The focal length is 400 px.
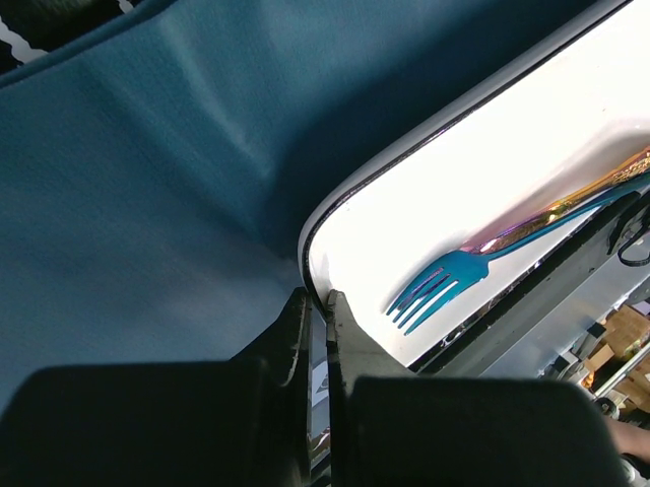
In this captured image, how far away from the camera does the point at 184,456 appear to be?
0.097ft

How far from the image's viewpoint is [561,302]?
50.2 centimetres

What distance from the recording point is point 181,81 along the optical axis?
0.099m

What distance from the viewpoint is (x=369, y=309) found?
0.206 m

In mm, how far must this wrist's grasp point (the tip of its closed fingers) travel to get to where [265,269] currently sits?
27

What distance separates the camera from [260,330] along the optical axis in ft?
0.596

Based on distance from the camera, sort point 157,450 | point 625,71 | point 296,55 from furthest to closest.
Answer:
1. point 625,71
2. point 296,55
3. point 157,450

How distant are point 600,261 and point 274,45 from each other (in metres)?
0.533

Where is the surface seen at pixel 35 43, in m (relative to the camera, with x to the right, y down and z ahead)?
(-0.060, -0.042, 0.081)

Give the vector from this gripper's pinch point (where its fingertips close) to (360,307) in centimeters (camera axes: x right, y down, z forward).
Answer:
(1.9, 1.1, 5.0)

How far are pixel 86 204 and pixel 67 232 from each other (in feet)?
0.033

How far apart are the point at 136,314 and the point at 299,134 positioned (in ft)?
0.272

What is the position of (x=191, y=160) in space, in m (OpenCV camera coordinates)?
(-0.039, -0.025, 0.114)

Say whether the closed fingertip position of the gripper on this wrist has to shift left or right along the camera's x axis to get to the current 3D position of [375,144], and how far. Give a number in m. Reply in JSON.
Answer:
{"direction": "right", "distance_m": 0.021}

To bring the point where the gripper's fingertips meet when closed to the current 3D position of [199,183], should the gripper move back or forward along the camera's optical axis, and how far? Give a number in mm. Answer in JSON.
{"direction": "back", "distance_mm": 30}

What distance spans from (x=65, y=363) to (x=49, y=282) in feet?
0.123

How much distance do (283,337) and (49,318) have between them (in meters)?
0.077

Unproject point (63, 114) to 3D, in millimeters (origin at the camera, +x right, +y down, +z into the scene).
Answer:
(-60, -31, 90)

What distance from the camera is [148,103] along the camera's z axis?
9.8 centimetres

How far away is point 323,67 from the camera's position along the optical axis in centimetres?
11.9

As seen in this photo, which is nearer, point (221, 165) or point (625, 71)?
point (221, 165)

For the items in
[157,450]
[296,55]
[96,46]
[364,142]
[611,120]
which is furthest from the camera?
[611,120]

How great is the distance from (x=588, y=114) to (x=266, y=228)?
0.183m

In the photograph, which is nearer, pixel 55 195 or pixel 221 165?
pixel 55 195

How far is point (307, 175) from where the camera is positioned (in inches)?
5.56

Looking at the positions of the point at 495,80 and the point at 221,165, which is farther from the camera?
the point at 495,80

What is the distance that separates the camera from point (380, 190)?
0.513 ft
